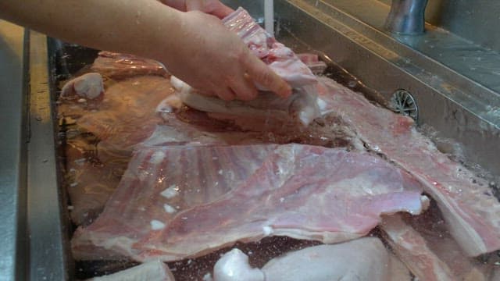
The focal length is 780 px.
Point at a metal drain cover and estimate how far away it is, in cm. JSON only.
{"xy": [405, 104], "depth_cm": 111.0}
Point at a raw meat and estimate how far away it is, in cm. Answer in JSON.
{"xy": [244, 200], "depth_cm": 88.1}
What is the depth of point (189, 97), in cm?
103.2
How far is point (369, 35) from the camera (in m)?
1.243
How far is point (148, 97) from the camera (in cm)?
111.1
